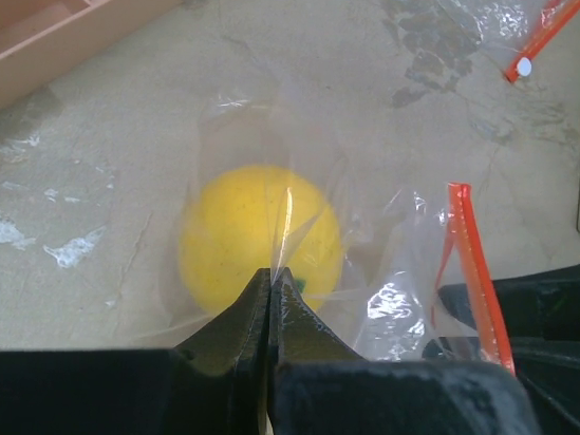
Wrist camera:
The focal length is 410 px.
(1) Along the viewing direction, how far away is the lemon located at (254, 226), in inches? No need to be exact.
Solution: 7 in
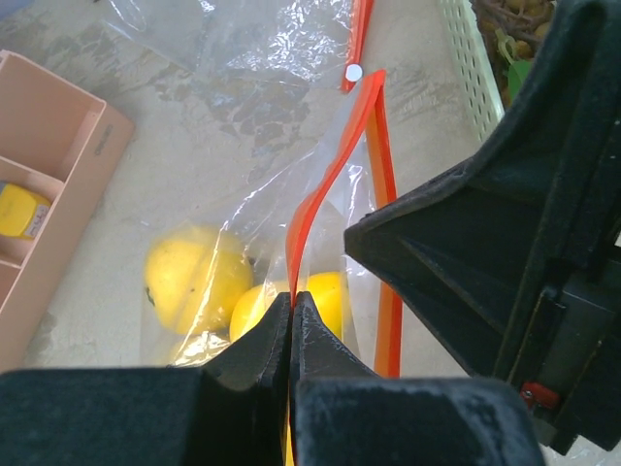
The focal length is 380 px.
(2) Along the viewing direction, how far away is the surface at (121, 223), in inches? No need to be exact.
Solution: 14 in
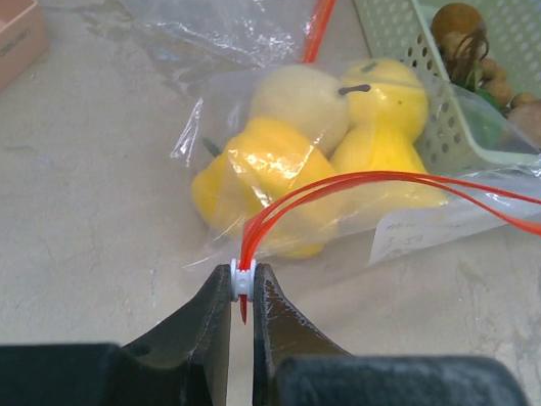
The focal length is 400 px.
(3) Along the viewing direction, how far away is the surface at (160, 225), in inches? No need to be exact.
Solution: 11 in
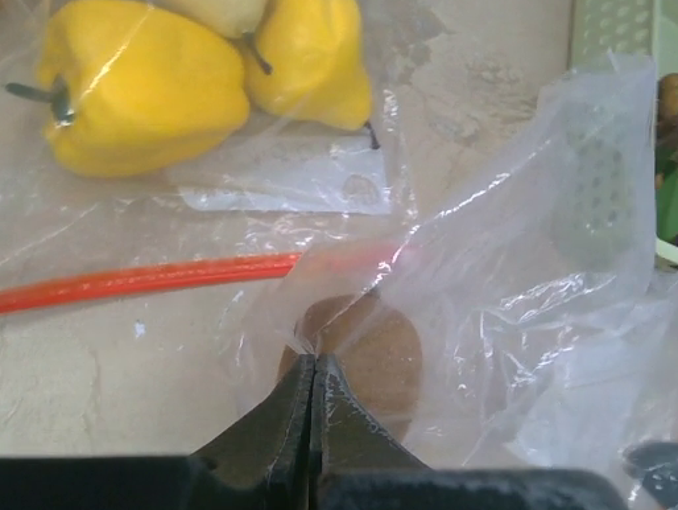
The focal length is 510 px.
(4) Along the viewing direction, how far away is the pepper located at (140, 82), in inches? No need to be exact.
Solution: 8 in
